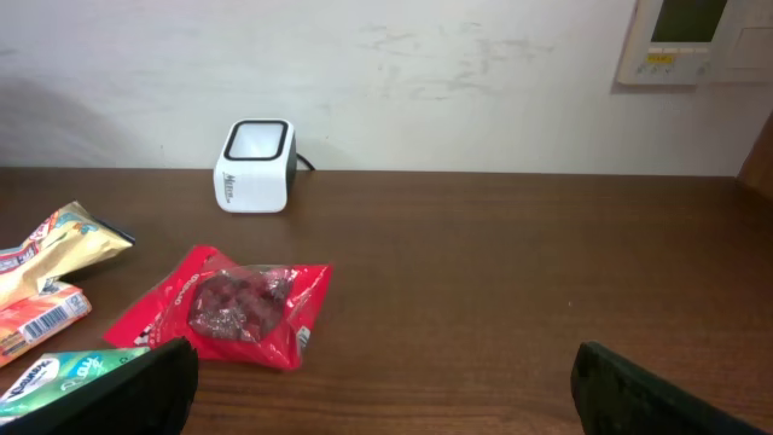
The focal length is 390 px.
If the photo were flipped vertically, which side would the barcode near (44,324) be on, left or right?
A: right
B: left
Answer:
B
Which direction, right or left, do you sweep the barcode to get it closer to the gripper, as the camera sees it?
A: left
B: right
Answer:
B
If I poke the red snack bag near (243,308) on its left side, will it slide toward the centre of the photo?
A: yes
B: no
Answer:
A
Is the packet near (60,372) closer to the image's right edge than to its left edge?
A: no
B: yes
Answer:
A
